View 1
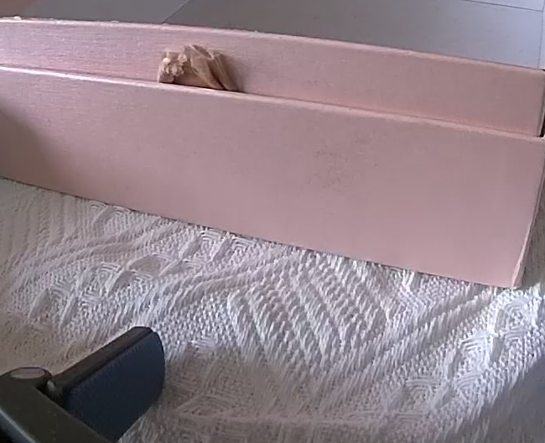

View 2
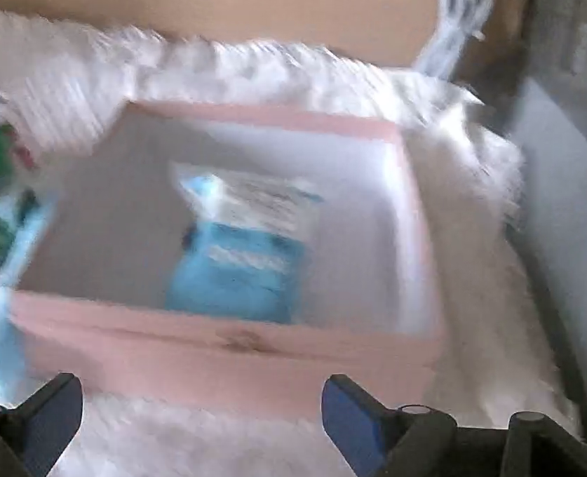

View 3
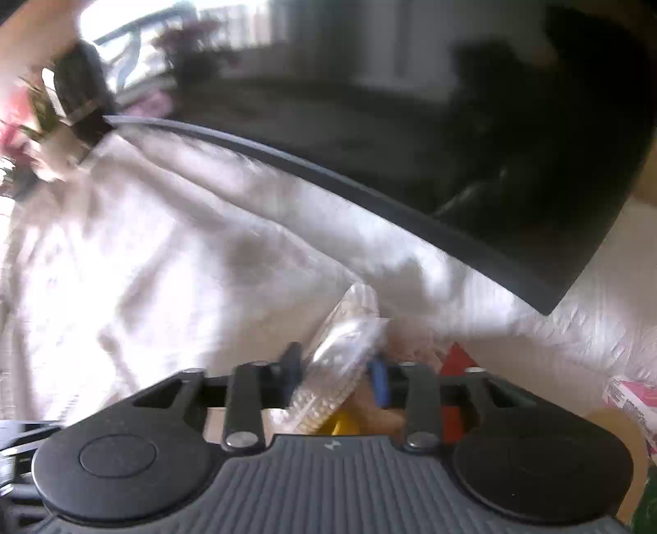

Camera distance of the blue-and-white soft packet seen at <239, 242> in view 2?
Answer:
0.270 meters
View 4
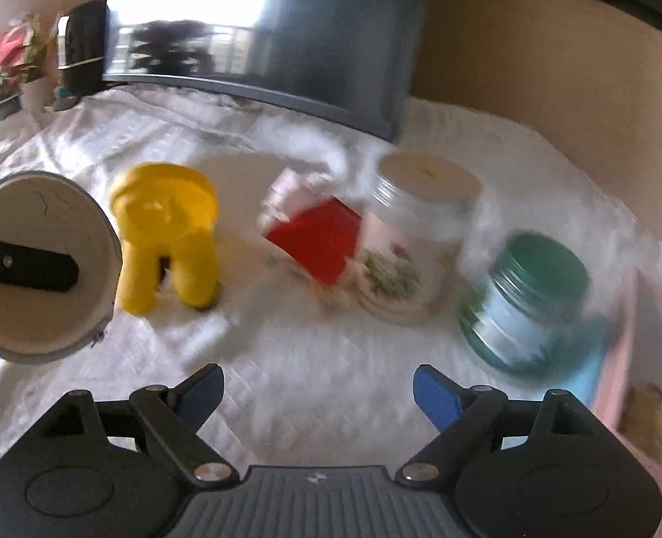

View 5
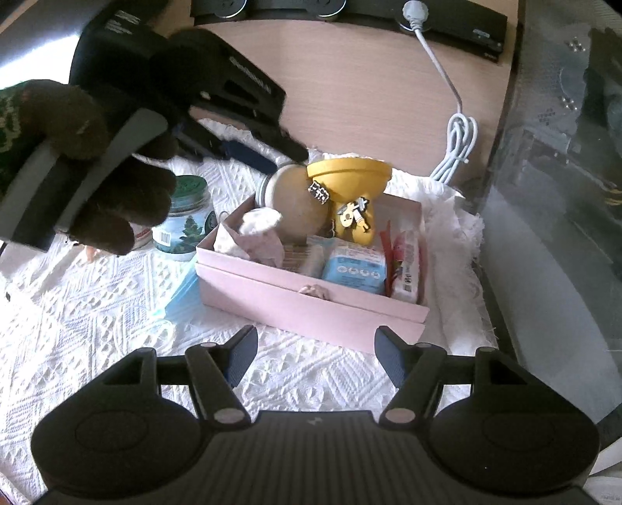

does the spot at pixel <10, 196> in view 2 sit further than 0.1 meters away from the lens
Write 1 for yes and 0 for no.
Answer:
1
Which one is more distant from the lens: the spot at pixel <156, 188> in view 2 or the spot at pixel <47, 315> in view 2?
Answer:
the spot at pixel <156, 188> in view 2
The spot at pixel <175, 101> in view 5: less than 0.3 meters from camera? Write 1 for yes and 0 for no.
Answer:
1
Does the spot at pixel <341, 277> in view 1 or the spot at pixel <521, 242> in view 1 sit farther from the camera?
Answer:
the spot at pixel <341, 277> in view 1
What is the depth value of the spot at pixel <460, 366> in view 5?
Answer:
0.078 meters
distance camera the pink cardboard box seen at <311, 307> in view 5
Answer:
0.219 meters
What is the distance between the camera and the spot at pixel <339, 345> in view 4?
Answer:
0.224 meters
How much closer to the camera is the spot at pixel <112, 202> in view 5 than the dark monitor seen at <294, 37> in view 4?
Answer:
0.178 meters
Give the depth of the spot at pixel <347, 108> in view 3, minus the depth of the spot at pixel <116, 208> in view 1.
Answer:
-0.061 meters
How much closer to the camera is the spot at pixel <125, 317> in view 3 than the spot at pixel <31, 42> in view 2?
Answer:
0.155 meters
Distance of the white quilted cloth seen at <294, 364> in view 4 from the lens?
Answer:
0.209 meters
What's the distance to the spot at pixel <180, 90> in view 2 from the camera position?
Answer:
0.407 meters
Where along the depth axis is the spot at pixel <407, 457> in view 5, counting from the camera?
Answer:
0.042 meters
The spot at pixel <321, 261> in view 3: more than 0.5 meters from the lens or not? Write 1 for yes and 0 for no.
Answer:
0
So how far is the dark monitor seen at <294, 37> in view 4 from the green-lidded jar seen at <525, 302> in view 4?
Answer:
0.328 meters
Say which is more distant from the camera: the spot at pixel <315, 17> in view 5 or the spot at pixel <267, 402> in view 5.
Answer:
the spot at pixel <315, 17> in view 5
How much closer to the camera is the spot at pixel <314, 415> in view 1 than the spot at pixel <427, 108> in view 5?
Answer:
0.227 meters
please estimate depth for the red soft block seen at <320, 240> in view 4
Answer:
0.269 meters
